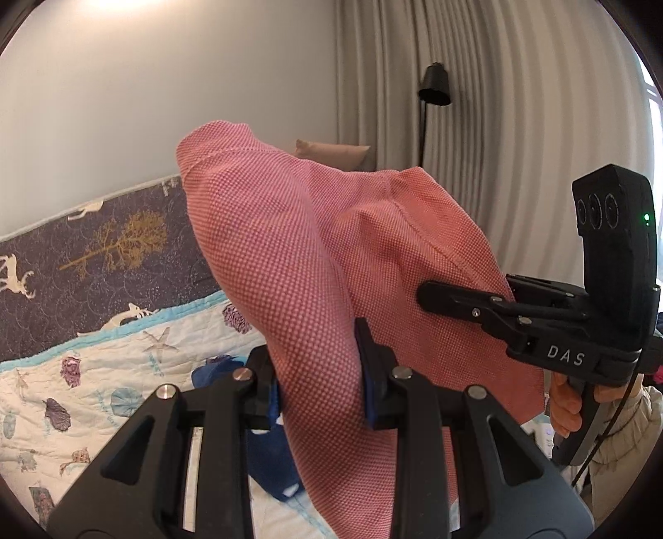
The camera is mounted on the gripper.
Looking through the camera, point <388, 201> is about 15.7 cm away.
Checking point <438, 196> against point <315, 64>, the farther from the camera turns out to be point <315, 64>.
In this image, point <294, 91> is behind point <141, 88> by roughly 43.5 cm.
